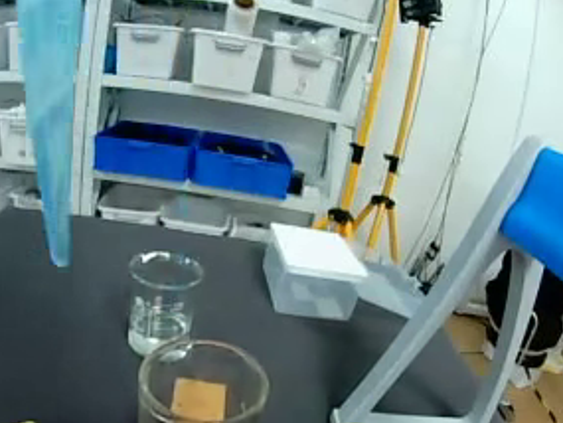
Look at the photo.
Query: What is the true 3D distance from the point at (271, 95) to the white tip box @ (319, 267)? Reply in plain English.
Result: From the point at (271, 95) to the white tip box @ (319, 267) it is 4.5 ft.
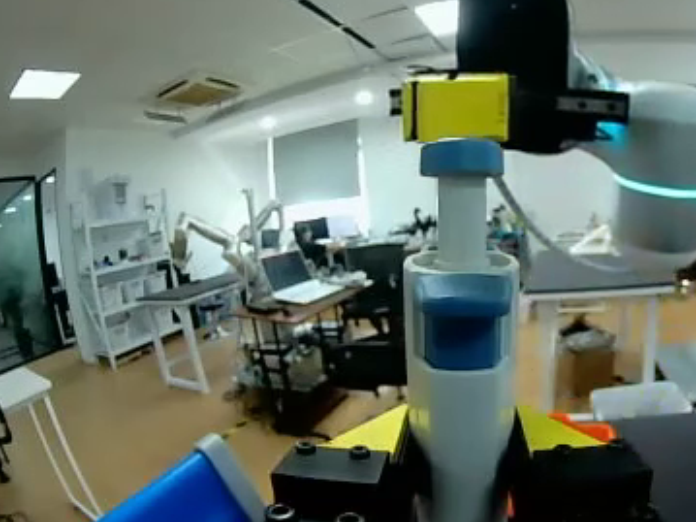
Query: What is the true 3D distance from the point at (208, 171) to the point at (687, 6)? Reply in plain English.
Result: From the point at (208, 171) to the point at (687, 6) it is 19.3 ft.
